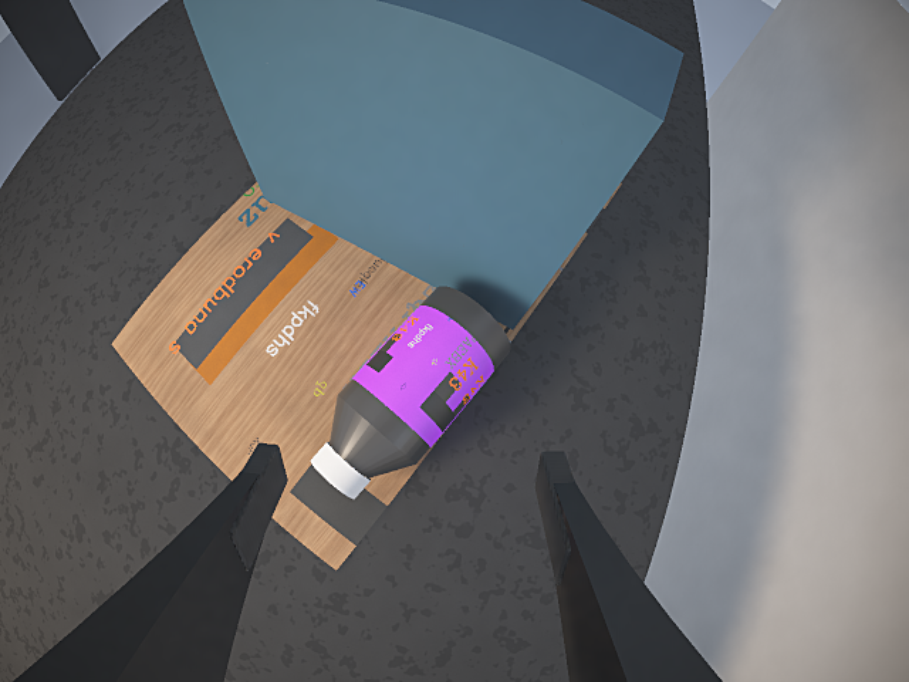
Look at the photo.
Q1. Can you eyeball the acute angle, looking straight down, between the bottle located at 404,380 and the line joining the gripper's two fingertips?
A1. 51 degrees

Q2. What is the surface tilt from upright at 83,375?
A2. 90 degrees

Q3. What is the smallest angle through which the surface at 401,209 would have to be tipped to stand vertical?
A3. 0 degrees

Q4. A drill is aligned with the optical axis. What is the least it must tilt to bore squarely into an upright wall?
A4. 72 degrees

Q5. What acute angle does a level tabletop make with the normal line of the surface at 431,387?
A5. 71 degrees

